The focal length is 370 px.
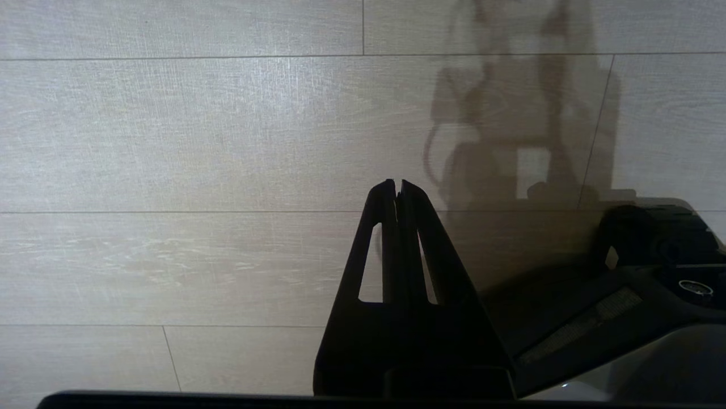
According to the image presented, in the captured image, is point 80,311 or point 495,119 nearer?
point 495,119

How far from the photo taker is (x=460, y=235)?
20.10 inches

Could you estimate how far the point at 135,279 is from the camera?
54.8 centimetres

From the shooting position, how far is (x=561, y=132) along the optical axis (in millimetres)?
454

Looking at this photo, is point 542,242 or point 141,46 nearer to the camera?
point 141,46

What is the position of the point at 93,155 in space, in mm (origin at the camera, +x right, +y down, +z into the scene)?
(-354, -67, 474)

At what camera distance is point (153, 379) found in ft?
2.052

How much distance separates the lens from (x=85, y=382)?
24.87 inches

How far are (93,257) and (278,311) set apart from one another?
11.06 inches

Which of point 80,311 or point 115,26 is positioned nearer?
point 115,26

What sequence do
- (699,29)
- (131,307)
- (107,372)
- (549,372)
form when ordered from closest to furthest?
(549,372)
(699,29)
(131,307)
(107,372)

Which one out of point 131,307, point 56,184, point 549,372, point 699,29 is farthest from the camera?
point 131,307

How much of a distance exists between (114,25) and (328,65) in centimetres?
24.6

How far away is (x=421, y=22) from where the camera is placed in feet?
1.340

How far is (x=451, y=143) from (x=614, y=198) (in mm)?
234

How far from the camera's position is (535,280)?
534mm

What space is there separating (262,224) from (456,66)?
31.8 cm

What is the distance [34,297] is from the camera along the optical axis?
1.855 ft

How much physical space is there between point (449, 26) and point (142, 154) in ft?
1.341

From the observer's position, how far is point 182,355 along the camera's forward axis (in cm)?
60.4

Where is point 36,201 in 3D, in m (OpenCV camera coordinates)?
(-0.454, -0.007, 0.503)

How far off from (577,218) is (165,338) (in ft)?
2.118

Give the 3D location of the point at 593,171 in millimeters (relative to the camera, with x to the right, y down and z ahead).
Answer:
(292, -45, 473)
